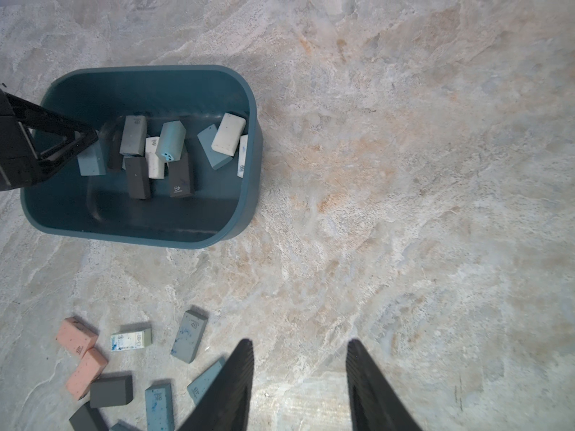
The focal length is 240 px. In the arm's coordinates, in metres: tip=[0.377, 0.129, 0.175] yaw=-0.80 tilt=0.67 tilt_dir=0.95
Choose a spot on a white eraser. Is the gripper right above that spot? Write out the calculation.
White eraser: pixel (225, 144)
Where the gripper would land: (325, 299)
Offset right in the picture ≈ -0.108 m
Offset up in the picture ≈ 0.153 m
Picture right, in the arm's axes = (cos(yaw), sin(yaw)) = (cos(-0.80), sin(-0.80)) = (0.697, -0.717)
Picture up, in the arm's axes = (-sin(yaw), cos(yaw)) = (0.717, 0.697)
Move = offset right × picture right + offset up × picture up = -0.108 × (0.697, -0.717) + 0.153 × (0.717, 0.697) = (0.034, 0.184) m
Target = tip + move = (0.377, 0.129) + (0.034, 0.184) = (0.411, 0.313) m
Distance to move = √(0.034² + 0.184²) = 0.187 m
Lined up (within 0.02 m)? 0.187 ≥ 0.02, so no
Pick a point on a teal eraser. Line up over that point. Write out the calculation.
Teal eraser: pixel (170, 147)
Where the gripper would land: (325, 299)
Offset right in the picture ≈ -0.163 m
Offset up in the picture ≈ 0.148 m
Picture right, in the arm's axes = (cos(yaw), sin(yaw)) = (cos(-0.80), sin(-0.80)) = (0.697, -0.717)
Picture up, in the arm's axes = (-sin(yaw), cos(yaw)) = (0.717, 0.697)
Move = offset right × picture right + offset up × picture up = -0.163 × (0.697, -0.717) + 0.148 × (0.717, 0.697) = (-0.007, 0.220) m
Target = tip + move = (0.377, 0.129) + (-0.007, 0.220) = (0.370, 0.349) m
Distance to move = √((-0.007)² + 0.220²) = 0.220 m
Lined up before moving (within 0.02 m)? 0.220 ≥ 0.02, so no
